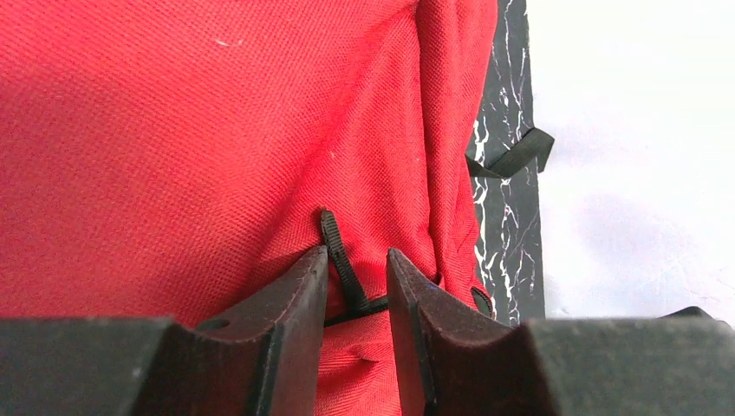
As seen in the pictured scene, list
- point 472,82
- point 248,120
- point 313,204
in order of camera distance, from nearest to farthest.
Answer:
point 248,120, point 313,204, point 472,82

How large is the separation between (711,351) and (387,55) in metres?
0.14

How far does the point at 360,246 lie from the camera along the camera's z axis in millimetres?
147

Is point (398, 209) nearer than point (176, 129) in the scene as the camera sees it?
No

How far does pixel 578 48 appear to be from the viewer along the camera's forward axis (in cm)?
39.4

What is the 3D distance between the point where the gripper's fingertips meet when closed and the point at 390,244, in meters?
0.02

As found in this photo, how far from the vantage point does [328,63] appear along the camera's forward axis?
0.12 meters

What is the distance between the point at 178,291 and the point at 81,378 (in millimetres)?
76

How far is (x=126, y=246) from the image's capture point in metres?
0.09

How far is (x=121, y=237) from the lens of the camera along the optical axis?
91mm

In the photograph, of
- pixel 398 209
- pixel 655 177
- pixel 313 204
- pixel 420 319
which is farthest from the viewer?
pixel 655 177

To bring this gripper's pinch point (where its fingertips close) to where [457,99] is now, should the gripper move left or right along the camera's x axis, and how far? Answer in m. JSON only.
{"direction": "right", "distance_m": 0.045}

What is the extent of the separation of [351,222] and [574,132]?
391mm

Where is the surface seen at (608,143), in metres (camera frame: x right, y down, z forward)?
(0.274, -0.075, 0.409)

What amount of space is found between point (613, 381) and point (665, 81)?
0.44 m

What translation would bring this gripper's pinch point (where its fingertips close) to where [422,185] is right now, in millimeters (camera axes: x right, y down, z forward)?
(29, -29, 15)

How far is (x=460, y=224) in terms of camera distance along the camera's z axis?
192mm

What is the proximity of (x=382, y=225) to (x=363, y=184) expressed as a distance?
0.02 m

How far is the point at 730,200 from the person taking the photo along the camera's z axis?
35.4 cm

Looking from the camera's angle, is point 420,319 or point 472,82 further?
point 472,82

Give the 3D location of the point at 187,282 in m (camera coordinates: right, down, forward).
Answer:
(-0.047, 0.019, 0.102)

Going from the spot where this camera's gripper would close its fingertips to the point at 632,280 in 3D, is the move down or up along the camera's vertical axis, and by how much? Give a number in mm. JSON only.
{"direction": "down", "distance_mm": 66}

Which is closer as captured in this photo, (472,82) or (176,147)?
(176,147)

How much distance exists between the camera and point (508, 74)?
365 millimetres

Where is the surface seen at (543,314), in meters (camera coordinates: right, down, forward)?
(0.241, 0.136, 0.493)

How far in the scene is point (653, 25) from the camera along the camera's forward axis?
34.3cm

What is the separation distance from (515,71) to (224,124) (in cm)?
35.2
